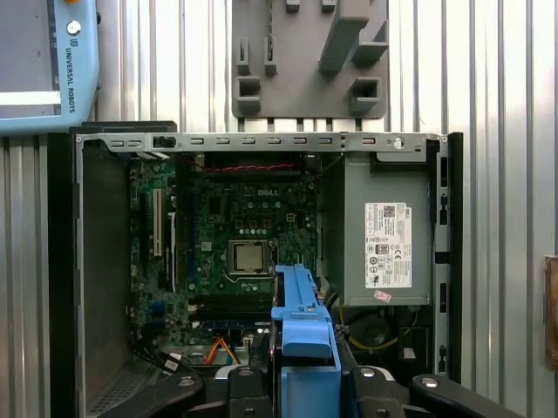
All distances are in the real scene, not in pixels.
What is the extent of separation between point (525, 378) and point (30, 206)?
0.72 metres

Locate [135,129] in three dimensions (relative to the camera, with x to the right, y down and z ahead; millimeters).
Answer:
(-130, -77, 313)

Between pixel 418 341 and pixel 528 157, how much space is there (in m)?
0.33

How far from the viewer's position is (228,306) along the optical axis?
44.6 centimetres

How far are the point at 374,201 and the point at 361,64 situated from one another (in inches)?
9.51

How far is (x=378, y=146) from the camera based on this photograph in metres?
0.30

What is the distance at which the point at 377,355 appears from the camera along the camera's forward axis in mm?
442

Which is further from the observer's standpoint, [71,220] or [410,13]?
[410,13]

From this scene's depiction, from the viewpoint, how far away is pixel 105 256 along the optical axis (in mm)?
361

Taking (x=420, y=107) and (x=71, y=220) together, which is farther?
(x=420, y=107)

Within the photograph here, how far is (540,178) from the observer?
47.1cm

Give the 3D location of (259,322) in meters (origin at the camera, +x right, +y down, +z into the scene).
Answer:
(-0.023, 0.138, 0.438)

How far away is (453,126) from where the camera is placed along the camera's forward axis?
0.47 metres

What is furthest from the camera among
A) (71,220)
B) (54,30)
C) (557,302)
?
(557,302)

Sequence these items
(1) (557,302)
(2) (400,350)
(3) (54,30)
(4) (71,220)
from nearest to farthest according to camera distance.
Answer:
(4) (71,220), (2) (400,350), (3) (54,30), (1) (557,302)

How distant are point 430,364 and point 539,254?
0.937ft

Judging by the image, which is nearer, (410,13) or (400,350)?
(400,350)

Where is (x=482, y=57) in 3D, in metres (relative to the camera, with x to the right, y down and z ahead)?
(0.282, -0.215, 0.470)

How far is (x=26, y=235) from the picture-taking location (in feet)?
1.52

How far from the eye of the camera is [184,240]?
40.4cm

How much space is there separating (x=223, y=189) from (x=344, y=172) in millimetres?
191

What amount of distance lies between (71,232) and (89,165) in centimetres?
6.4

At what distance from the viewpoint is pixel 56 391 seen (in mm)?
295
